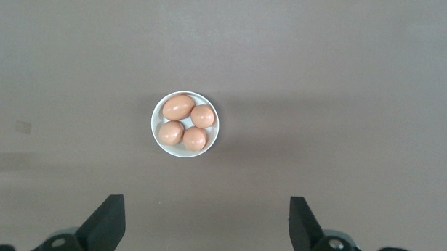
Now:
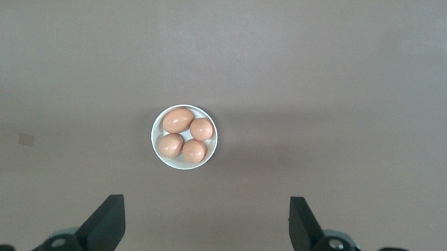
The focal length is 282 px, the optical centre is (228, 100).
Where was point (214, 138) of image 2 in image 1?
[216, 125]
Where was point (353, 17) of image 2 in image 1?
[361, 0]
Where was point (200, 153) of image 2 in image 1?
[202, 141]
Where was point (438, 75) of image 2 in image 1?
out of view
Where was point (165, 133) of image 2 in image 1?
[165, 120]
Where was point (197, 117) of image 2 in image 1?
[198, 104]
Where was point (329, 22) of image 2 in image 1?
[335, 6]
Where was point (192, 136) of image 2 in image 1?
[193, 124]
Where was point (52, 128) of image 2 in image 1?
[50, 116]
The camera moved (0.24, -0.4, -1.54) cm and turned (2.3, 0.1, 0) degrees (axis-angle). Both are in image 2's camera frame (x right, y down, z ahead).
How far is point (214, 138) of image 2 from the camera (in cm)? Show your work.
Same point in image 1: (216, 125)
Lens distortion: small
Corrected for the turn = (216, 125) rotated by (-2.3, -0.1, 0) degrees = (215, 136)
Disparity in y = 136 − 138 = -2 px, too small to triangulate
Depth by eye ≈ 51.0 cm
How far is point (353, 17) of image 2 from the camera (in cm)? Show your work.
Same point in image 1: (361, 0)
Lens distortion: small
Corrected for the turn = (361, 0) rotated by (-2.3, -0.1, 0) degrees = (359, 13)
Disparity in x = 359 − 353 = 6 px, too small to triangulate
Depth by eye ≈ 52.4 cm
